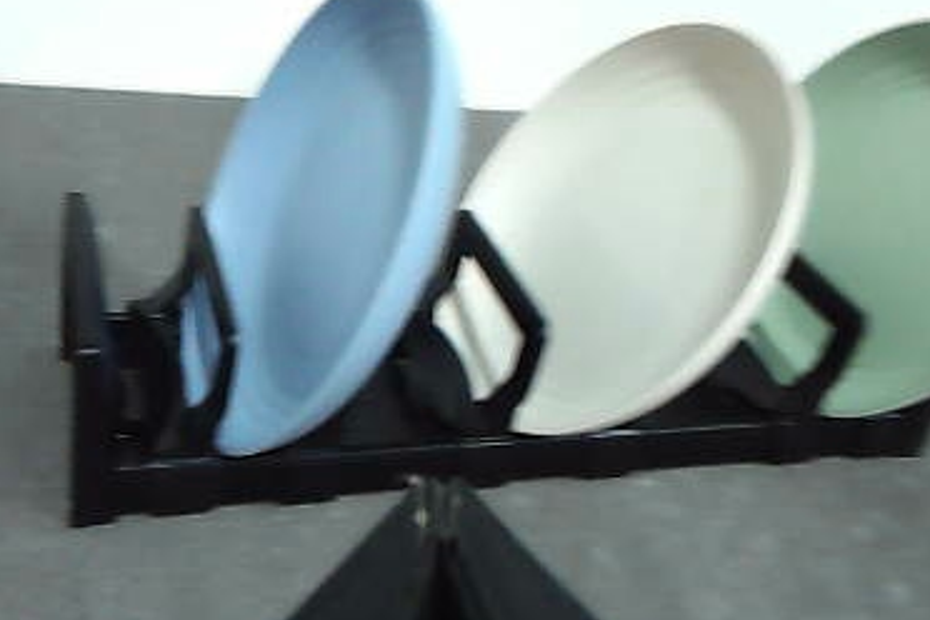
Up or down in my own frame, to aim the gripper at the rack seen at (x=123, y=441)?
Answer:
In the tool frame, the vertical direction toward the rack seen at (x=123, y=441) is down.
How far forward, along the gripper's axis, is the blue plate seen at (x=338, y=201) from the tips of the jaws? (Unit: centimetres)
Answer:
Looks like 34.3 centimetres.
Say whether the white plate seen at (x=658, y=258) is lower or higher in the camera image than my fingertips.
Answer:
In the camera image, the white plate seen at (x=658, y=258) appears higher than the fingertips.
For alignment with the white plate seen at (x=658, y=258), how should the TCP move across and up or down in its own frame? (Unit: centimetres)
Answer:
Go 9.8 centimetres to the right and 9.2 centimetres down.
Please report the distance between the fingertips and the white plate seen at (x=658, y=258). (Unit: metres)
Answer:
The gap is 0.386 metres.
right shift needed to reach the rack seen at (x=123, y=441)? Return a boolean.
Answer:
false
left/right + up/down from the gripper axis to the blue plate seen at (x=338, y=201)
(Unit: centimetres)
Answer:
The alignment correction needed for the blue plate seen at (x=338, y=201) in the gripper's frame is 4.2 centimetres to the left and 6.0 centimetres down.
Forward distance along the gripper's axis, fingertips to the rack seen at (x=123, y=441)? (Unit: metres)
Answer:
Still 0.277 metres.
